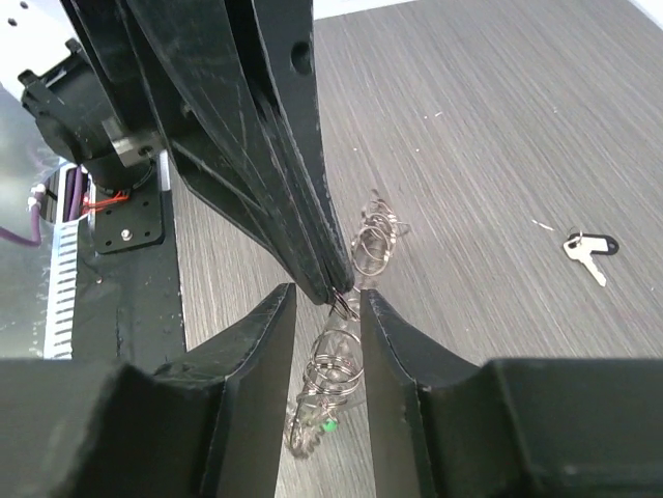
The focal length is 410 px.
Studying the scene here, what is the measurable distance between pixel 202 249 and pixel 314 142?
0.319m

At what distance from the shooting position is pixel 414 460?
6.1 centimetres

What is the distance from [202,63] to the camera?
105mm

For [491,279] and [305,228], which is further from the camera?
[491,279]

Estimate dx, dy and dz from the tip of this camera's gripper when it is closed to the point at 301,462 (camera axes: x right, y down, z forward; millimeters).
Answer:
(-22, 151, 169)

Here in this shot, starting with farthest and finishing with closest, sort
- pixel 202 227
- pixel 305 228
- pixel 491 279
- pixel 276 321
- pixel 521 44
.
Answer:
pixel 521 44
pixel 202 227
pixel 491 279
pixel 305 228
pixel 276 321

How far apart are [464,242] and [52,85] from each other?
1.288 feet

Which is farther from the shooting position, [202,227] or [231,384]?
[202,227]

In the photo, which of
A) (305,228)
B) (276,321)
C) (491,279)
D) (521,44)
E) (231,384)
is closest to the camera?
(231,384)

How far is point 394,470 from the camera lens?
0.074 m

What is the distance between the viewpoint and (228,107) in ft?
0.370

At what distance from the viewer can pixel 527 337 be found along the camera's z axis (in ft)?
1.186

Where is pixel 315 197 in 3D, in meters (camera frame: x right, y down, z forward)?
(-0.006, -0.016, 0.132)

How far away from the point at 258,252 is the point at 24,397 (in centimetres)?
38.5

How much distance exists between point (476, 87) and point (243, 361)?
539 mm

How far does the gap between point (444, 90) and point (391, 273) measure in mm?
273

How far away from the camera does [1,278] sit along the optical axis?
40.6cm

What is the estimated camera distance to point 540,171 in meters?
0.452

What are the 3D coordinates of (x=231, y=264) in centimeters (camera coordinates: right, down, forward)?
(-10.2, 1.6, 40.8)

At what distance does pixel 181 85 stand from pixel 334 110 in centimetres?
42.8

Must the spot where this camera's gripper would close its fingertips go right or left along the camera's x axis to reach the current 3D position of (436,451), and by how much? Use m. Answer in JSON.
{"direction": "right", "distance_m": 0.016}

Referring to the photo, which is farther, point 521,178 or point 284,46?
point 521,178

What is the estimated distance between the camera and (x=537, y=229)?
41.6 centimetres

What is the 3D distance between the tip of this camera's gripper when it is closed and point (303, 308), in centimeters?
23.7

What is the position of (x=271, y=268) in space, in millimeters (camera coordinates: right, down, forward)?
(-61, 20, 404)

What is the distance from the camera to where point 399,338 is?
93 mm

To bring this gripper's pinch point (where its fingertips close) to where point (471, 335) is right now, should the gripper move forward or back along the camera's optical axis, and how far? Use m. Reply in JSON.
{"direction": "forward", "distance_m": 0.215}
